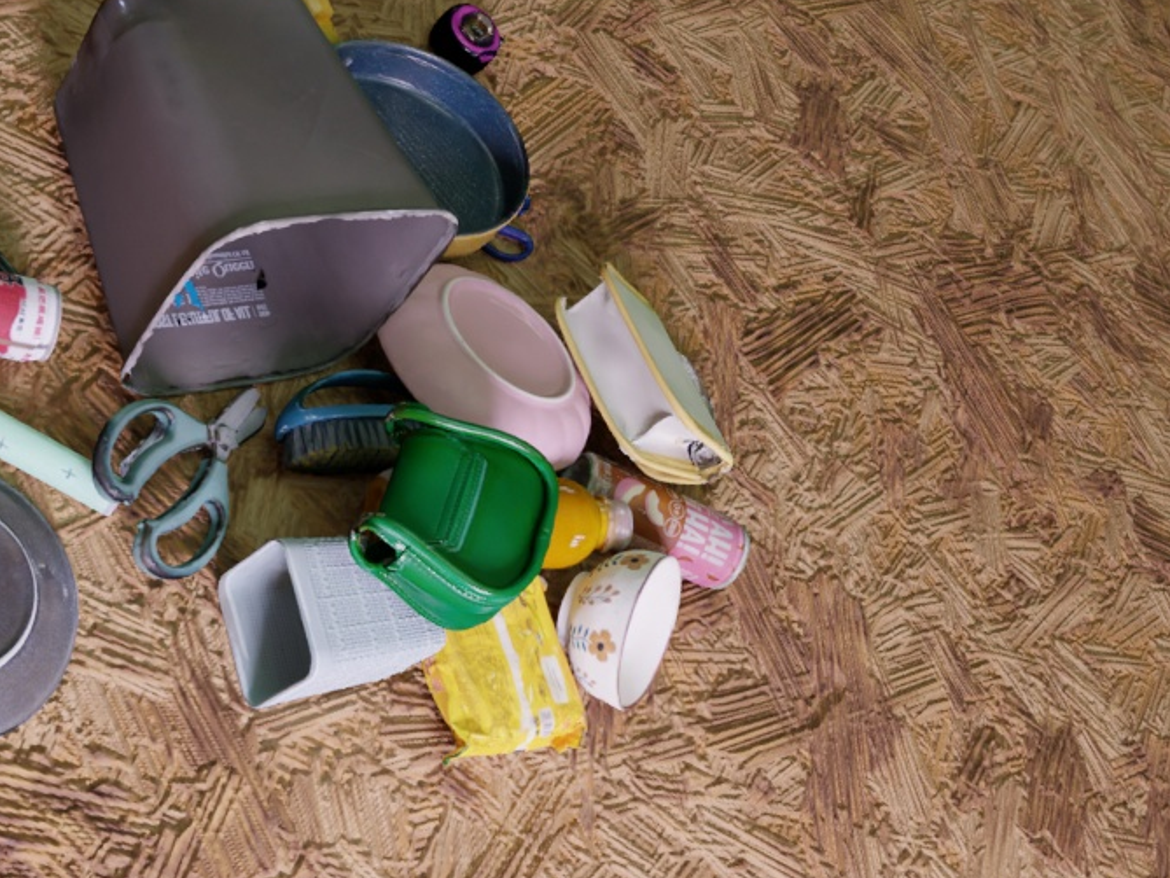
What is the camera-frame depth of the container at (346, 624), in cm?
102.4
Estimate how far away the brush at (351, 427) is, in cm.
111.8
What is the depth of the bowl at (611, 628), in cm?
113.5
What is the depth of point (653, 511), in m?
1.181
